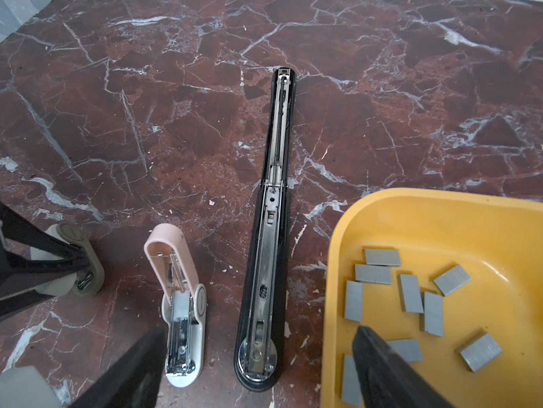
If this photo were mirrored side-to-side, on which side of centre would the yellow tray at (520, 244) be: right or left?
left
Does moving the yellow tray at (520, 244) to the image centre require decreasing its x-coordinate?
yes
